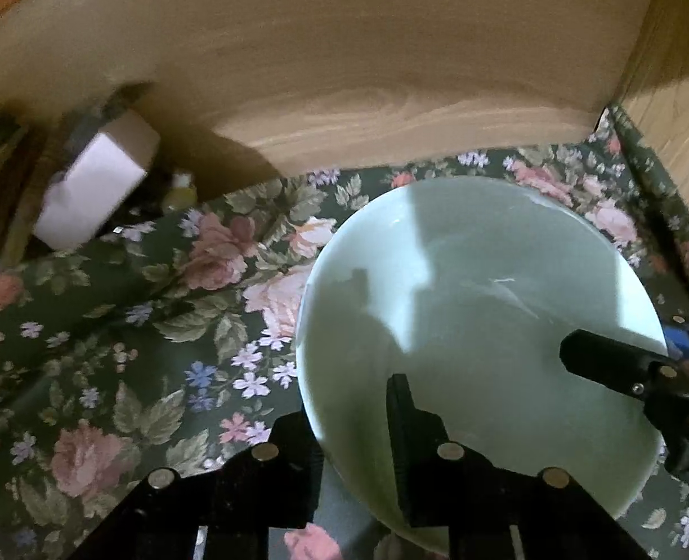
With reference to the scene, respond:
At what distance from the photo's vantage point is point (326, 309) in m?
0.113

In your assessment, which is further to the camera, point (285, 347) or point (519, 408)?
point (285, 347)

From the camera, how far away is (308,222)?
239mm

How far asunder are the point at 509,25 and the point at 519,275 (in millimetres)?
201

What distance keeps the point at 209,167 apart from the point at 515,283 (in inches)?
8.38

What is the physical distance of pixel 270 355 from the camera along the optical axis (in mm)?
173

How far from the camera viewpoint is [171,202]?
16.8 centimetres

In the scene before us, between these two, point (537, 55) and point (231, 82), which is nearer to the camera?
point (231, 82)

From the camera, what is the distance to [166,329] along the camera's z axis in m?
0.179

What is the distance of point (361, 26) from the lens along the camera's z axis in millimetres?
177

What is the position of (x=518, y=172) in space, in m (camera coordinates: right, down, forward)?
(0.156, -0.099, 0.274)

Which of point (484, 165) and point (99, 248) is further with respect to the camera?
point (484, 165)

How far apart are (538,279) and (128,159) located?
20.6cm

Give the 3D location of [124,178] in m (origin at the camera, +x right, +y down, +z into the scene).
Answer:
(-0.108, -0.051, 0.139)

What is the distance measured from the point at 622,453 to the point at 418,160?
0.255m

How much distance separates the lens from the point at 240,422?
0.501 ft

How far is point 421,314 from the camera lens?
5.90 inches

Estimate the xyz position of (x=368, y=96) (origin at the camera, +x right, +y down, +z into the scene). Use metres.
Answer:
(0.016, -0.133, 0.224)

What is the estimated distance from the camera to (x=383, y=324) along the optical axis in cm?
14.0

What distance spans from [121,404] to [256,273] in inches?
4.50

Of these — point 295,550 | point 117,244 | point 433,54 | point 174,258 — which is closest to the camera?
point 295,550

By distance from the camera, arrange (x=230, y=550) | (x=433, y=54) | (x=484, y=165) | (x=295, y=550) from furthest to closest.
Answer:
(x=484, y=165) → (x=433, y=54) → (x=295, y=550) → (x=230, y=550)

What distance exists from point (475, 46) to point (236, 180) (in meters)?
0.208
